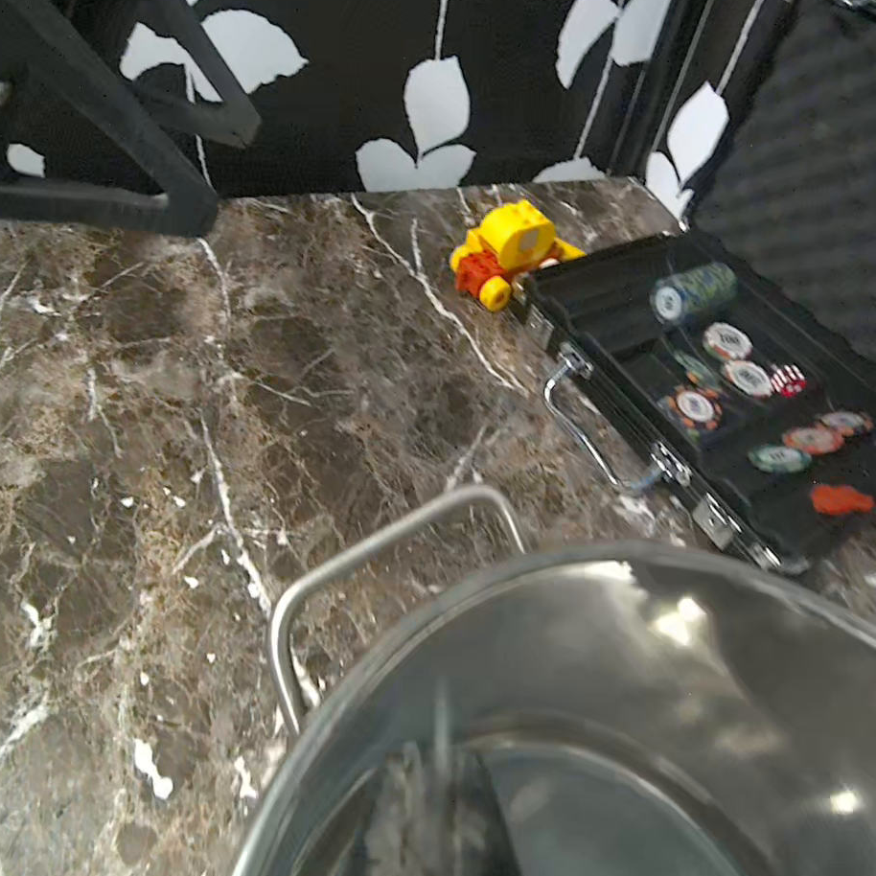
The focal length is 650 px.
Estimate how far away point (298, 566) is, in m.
0.390
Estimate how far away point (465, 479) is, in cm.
44.9
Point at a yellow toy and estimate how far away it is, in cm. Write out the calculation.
Position in the image: (511, 245)
Edges: (457, 286), (551, 223)
Size in the image = sqrt((551 - 457)^2 + (286 - 223)^2) = 113 px
Real size ≈ 9.5 cm
Depth = focal length * real size / size in the image = 650 * 9.5 / 113 = 54.6 cm
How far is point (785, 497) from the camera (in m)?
0.461
